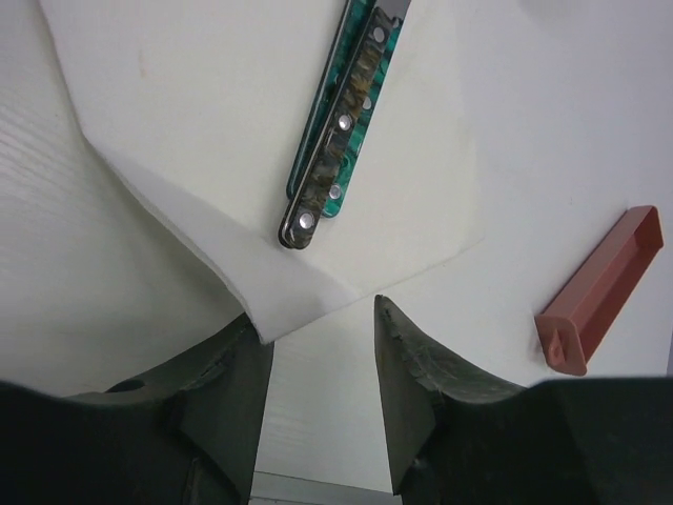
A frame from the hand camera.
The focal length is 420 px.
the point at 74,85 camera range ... 13.4 cm
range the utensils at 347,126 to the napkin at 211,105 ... 5.6 cm
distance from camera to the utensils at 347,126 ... 17.9 cm
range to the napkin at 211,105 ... 16.0 cm
